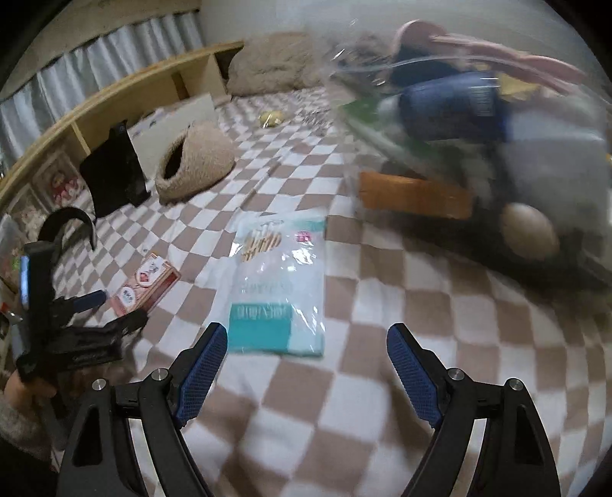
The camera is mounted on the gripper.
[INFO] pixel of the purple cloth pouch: not in frame
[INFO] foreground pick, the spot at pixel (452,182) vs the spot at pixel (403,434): the spot at pixel (403,434)
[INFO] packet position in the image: (277,283)
